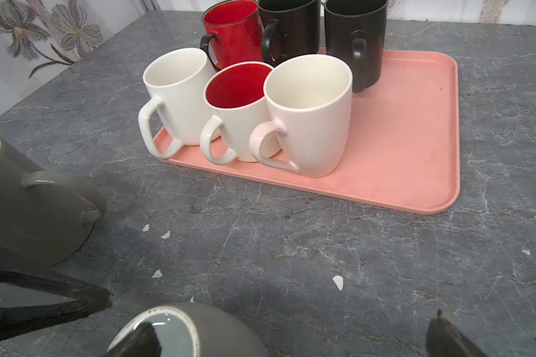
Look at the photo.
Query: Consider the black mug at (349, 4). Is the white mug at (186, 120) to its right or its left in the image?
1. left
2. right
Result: 1.
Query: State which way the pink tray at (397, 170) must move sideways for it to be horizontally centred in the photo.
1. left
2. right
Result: 1.
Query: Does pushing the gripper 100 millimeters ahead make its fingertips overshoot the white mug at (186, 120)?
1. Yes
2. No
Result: 2.
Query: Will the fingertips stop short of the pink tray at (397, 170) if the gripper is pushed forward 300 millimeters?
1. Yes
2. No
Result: 2.
